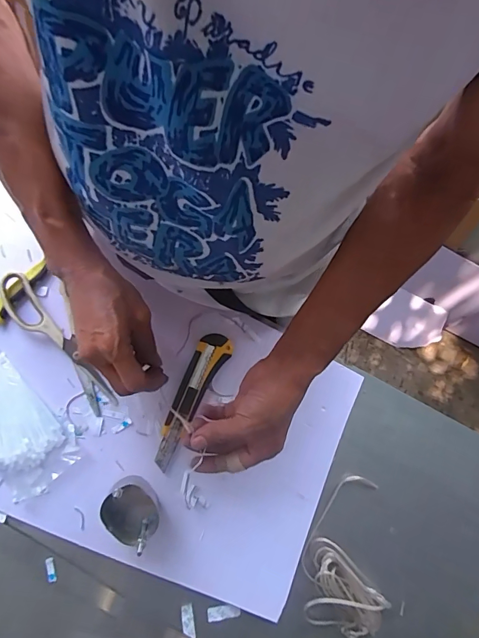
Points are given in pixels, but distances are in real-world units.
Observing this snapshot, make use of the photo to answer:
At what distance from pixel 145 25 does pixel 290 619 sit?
0.584 m

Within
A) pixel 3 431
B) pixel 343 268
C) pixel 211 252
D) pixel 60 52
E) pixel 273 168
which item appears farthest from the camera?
pixel 3 431

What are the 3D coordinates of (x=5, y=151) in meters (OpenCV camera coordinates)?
(-0.196, -0.140, 0.340)

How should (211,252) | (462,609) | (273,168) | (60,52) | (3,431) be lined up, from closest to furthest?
(60,52) → (273,168) → (211,252) → (3,431) → (462,609)

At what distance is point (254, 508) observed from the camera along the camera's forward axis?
496mm

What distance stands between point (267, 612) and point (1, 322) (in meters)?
0.466

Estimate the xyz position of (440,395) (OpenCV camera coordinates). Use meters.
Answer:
(0.698, 0.266, 1.420)

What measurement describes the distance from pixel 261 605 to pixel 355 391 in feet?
0.931

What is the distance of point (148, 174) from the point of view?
28.6cm

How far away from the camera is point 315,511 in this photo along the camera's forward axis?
0.507 meters

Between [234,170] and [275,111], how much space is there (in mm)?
44

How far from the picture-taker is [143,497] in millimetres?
470

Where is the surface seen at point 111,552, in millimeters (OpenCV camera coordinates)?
(-146, 266, 452)

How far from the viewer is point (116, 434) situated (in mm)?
478

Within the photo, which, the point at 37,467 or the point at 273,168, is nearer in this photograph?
the point at 273,168

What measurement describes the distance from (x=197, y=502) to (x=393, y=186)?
1.327 ft

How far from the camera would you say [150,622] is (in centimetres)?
46.0

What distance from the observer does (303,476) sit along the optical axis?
0.513 metres

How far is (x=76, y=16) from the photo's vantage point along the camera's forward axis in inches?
7.73

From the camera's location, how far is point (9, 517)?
44.7 centimetres

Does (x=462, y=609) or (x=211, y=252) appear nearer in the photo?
(x=211, y=252)

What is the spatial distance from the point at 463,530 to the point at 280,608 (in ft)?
0.851

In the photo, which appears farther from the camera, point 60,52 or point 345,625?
point 345,625
